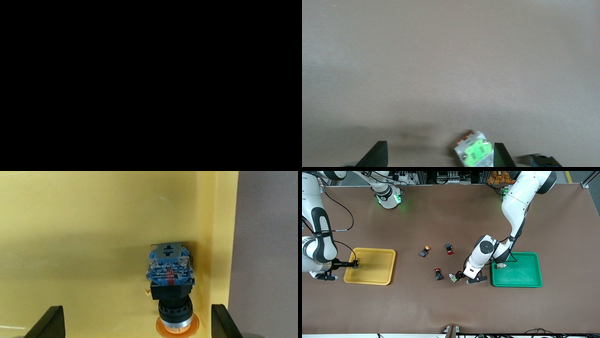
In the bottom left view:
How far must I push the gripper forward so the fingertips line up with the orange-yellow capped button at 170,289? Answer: Approx. 2.8 cm.
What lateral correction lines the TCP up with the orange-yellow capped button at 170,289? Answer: That's 2.3 cm right.
